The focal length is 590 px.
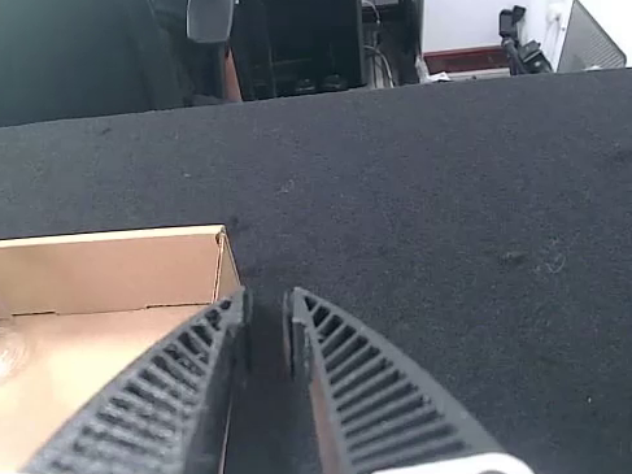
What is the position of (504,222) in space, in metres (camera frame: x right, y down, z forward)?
(0.098, -0.008, 0.311)

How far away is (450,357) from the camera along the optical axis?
0.860ft

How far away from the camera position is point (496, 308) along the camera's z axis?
277 mm

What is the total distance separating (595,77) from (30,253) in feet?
1.167

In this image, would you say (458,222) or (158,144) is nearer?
(458,222)

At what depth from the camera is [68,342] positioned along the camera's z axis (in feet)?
0.935

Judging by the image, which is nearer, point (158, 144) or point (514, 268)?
point (514, 268)

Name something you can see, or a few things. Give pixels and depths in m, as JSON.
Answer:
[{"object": "box", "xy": [91, 270], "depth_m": 0.268}]

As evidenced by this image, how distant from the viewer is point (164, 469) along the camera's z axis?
8.1 cm

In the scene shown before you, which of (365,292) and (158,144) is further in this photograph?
(158,144)

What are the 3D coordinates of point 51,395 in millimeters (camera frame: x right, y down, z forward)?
(-119, 71, 267)

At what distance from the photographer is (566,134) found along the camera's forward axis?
0.354 meters

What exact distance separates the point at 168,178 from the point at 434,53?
65.73 inches

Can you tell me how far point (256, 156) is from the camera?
0.370 metres

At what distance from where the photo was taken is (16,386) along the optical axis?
0.274 meters

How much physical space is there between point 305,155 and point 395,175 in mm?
59

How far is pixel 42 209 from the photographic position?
14.30 inches

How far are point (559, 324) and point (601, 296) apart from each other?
26mm
